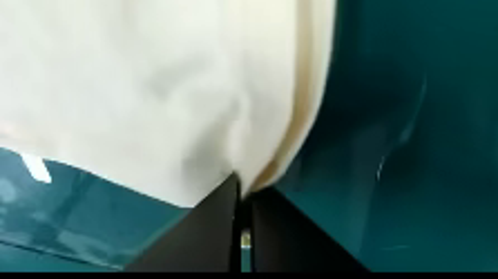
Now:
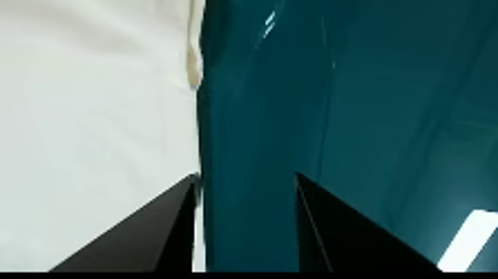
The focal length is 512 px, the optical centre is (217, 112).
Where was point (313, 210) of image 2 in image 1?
on the gripper
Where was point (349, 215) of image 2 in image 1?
on the gripper
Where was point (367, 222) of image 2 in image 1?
on the gripper
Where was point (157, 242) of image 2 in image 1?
on the gripper
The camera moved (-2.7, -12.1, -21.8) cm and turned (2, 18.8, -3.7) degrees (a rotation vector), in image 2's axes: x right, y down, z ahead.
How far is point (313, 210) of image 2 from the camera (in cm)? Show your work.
In image 1: it moves with the camera, so can't triangulate
Depth by eye ≈ 14.8 cm
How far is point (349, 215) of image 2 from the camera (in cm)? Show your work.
In image 1: it moves with the camera, so can't triangulate
Depth by eye ≈ 13.5 cm
